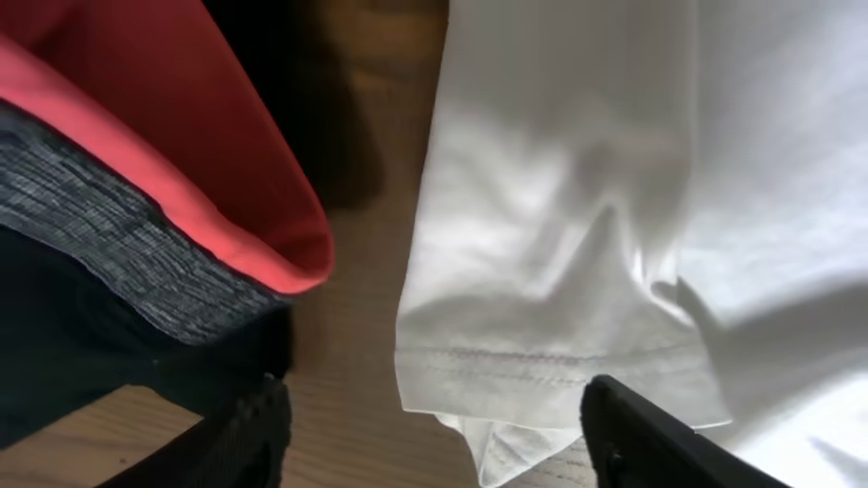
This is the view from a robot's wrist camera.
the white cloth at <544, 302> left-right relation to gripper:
right
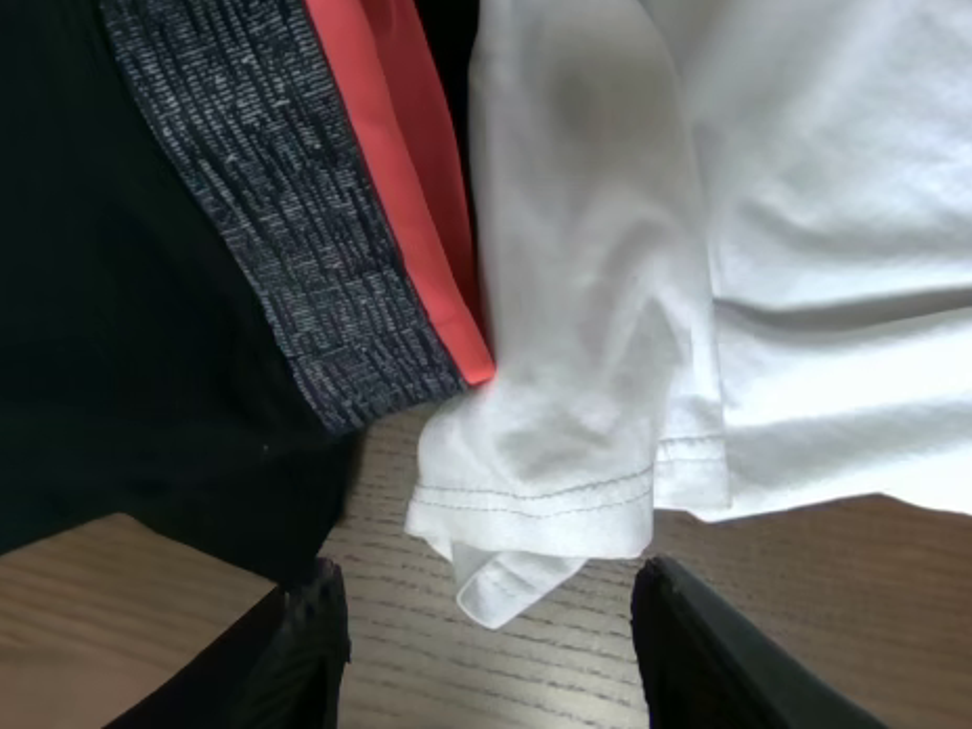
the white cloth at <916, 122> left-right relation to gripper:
right
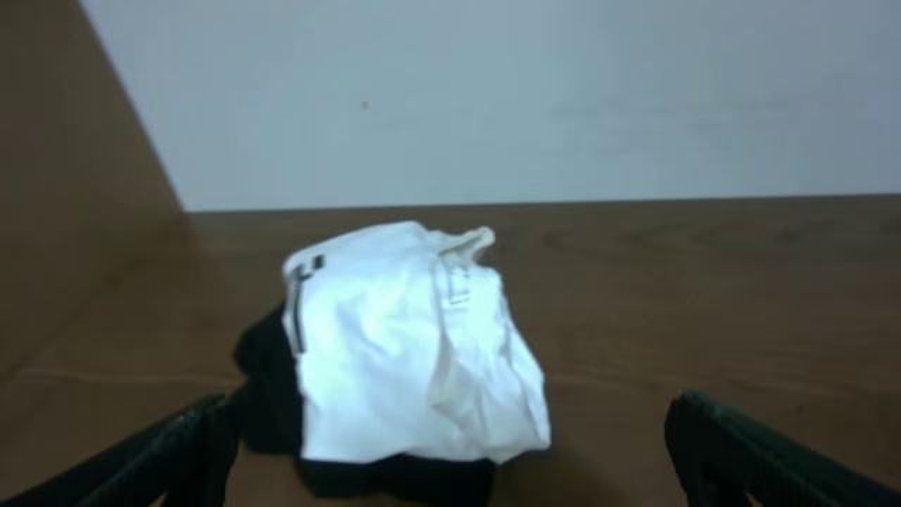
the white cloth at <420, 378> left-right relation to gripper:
left
